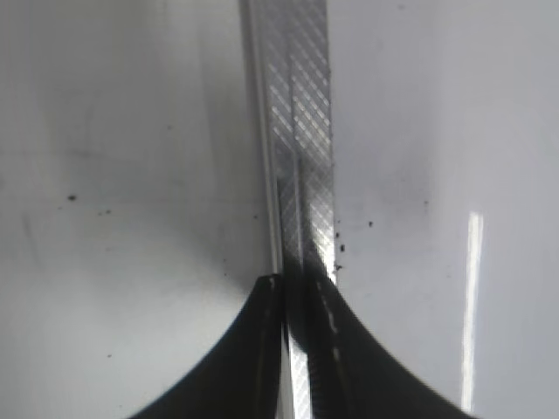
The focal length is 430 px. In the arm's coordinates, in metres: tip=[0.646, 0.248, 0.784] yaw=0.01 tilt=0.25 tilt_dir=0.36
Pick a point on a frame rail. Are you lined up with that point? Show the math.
Frame rail: at (301, 132)
Going straight down, the gripper lands at: (287, 308)
Offset right in the image ≈ 0.003 m
Offset up in the image ≈ 0.049 m
Image right, in the arm's axes = (cos(yaw), sin(yaw)) = (cos(0.01), sin(0.01)) = (1.000, 0.010)
Image up, in the arm's axes = (-sin(yaw), cos(yaw)) = (-0.010, 1.000)
Move = offset right × image right + offset up × image up = 0.003 × (1.000, 0.010) + 0.049 × (-0.010, 1.000) = (0.003, 0.049) m
New position = tip + move = (0.646, 0.248) + (0.003, 0.049) = (0.649, 0.297) m
Distance to move = √(0.003² + 0.049²) = 0.049 m
Lined up (within 0.02 m)? 0.049 ≥ 0.02, so no
